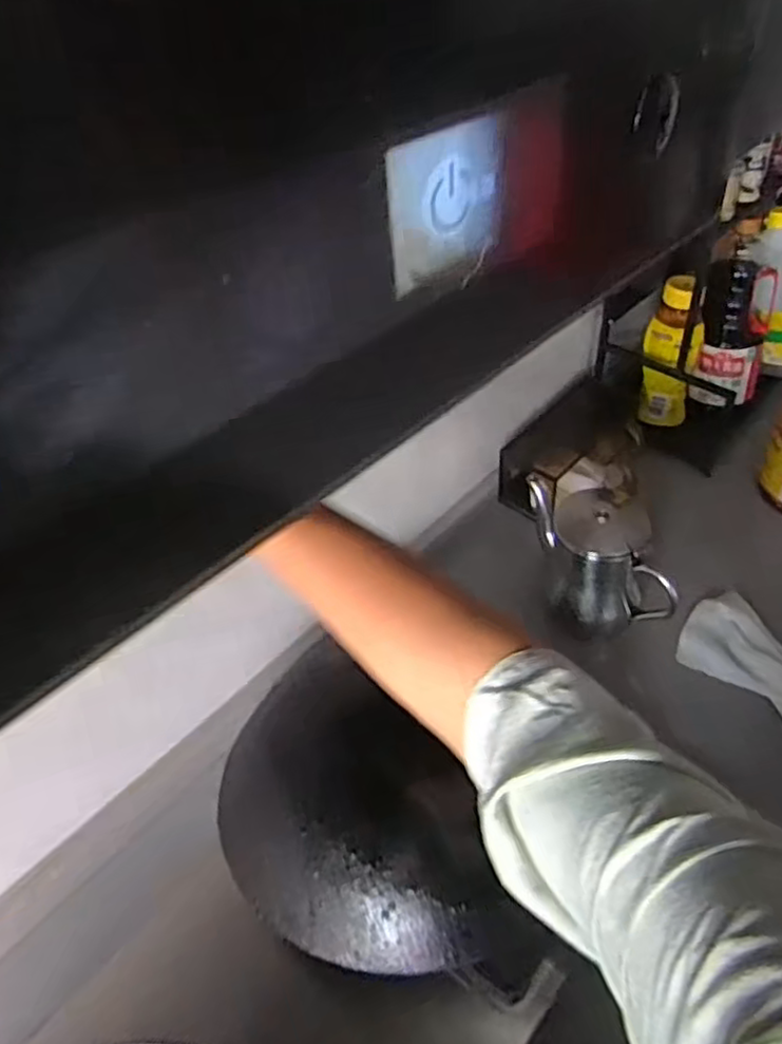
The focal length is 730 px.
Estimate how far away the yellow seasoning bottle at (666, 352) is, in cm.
103.5
